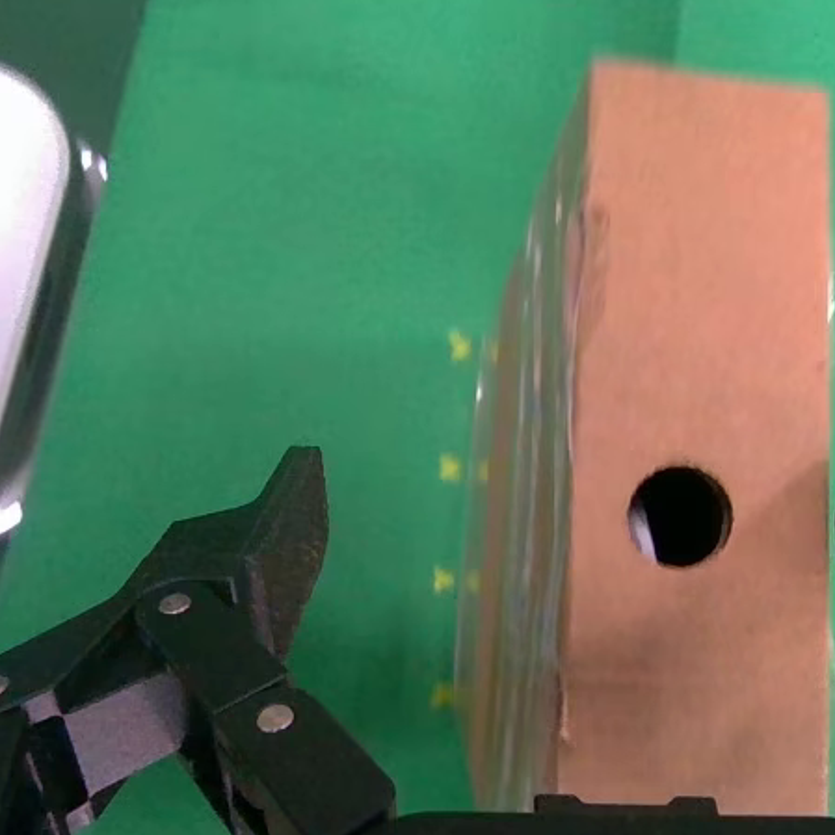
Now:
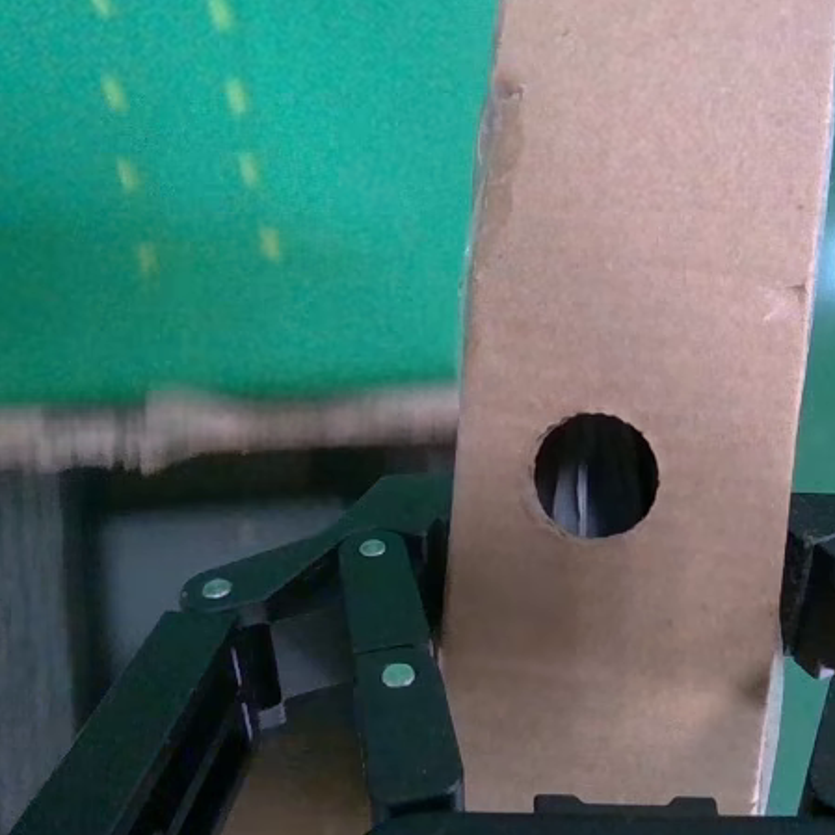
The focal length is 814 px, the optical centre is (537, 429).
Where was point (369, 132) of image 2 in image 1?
hidden
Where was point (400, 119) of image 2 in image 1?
hidden
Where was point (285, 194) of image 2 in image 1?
hidden
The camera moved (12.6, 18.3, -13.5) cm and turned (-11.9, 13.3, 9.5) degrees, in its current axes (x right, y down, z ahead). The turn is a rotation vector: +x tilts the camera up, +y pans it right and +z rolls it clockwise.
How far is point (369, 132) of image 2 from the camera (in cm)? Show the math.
Match in image 1: hidden, so can't triangulate
Estimated depth ≈ 55.2 cm
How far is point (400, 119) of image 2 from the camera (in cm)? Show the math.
Match in image 1: hidden, so can't triangulate
Estimated depth ≈ 55.8 cm
